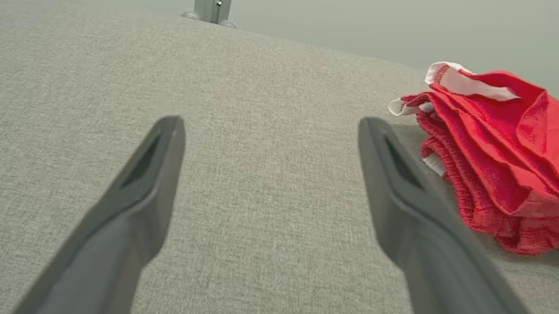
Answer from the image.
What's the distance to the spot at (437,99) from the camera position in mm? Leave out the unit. 304
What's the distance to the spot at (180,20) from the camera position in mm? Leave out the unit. 463
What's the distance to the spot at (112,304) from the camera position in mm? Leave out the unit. 68
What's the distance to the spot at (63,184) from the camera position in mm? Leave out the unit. 246
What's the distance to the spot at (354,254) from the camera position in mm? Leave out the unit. 256
